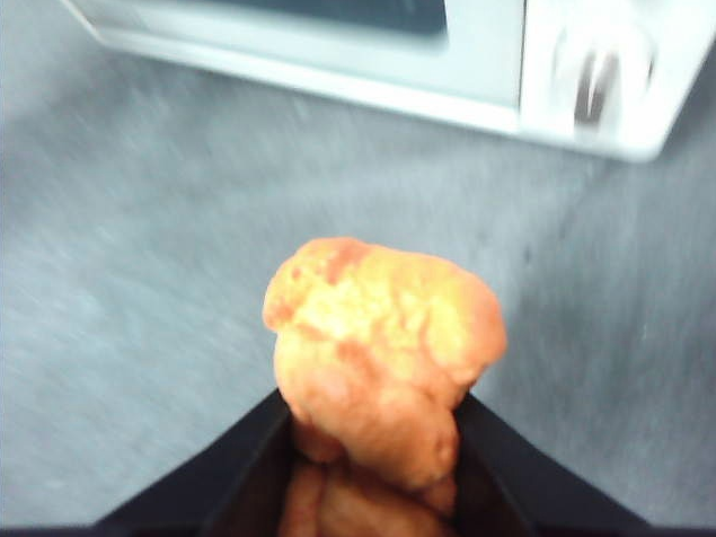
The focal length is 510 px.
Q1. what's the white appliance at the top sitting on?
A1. a grey surface

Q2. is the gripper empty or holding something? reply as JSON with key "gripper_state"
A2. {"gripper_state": "holding something"}

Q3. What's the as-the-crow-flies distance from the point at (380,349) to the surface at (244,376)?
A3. Roughly 0.197 m.

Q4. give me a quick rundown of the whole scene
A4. A lumpy orange and pale yellow item is held between dark gripper fingers at the bottom of the view. Below it is a grey surface, and a white appliance with a dark window and a knob sits along the top edge. The image is fairly blurry.

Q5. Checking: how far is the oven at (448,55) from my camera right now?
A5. 0.235 m or so.

